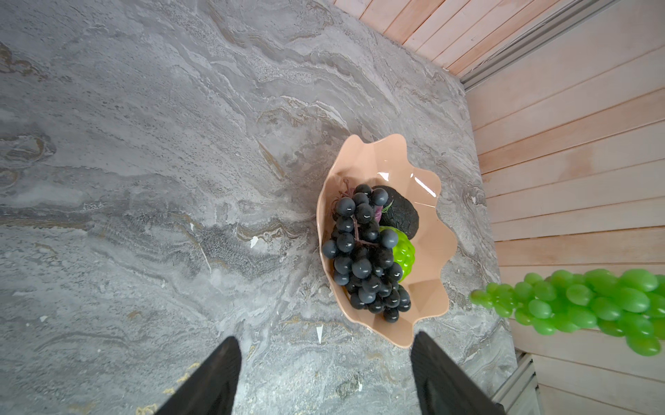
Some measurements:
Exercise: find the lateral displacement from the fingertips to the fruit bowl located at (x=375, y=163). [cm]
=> 7.6 centimeters right
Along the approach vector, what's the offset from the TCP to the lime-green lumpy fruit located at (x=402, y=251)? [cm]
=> 16.6 centimeters
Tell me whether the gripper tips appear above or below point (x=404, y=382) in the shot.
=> above
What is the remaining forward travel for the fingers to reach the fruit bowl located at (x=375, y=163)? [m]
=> 0.272 meters
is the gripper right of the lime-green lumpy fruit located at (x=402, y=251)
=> no
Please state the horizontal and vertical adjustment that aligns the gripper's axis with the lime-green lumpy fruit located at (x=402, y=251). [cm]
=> 9.4 centimeters right, 7.4 centimeters down
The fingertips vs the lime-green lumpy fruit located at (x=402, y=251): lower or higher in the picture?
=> lower
